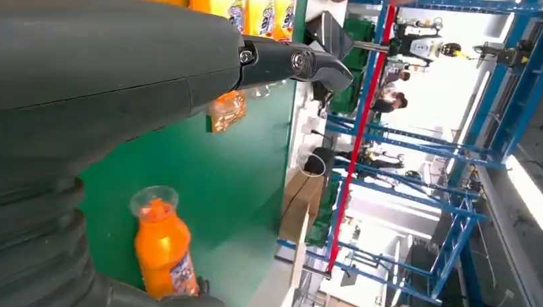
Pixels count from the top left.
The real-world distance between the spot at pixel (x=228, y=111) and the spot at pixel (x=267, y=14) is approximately 18.8 centimeters.
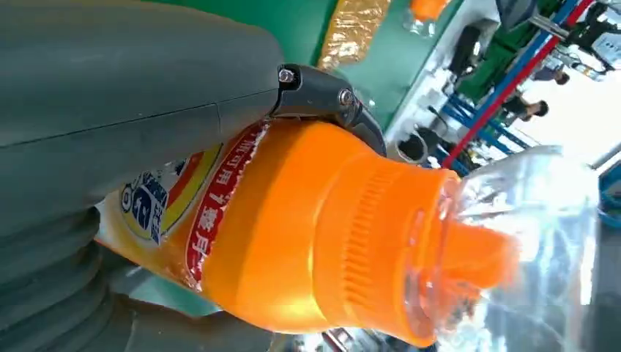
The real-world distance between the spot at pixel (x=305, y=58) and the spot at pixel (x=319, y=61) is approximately 3.0 centimeters.
